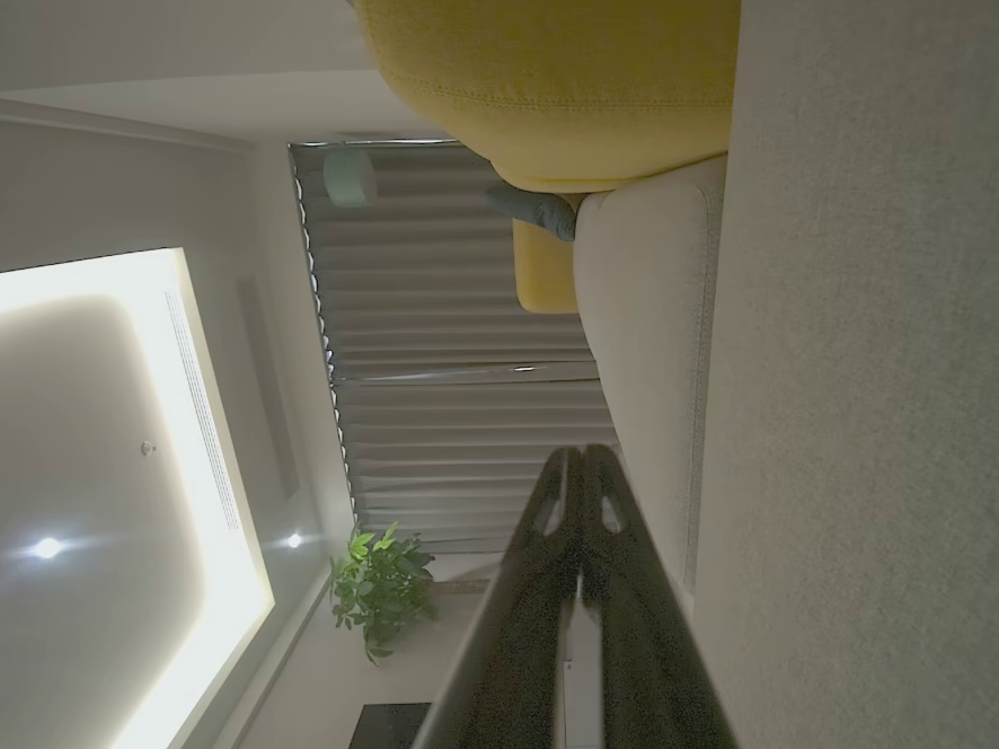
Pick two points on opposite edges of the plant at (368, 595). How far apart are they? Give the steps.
Actual span ≈ 72.0 cm
Edge pixels: (336, 625), (419, 550)
Apparent span = √((419 - 336)² + (625 - 550)²) = 112 px
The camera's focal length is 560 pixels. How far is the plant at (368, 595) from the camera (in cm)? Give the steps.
Depth = focal length · actual span / apparent span = 560 · 72.0 / 112 = 360.0 cm
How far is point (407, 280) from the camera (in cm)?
380.1
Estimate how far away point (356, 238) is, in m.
3.701
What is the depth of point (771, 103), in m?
0.283
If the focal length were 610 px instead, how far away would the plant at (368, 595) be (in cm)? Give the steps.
Depth = focal length · actual span / apparent span = 610 · 72.0 / 112 = 392.1 cm
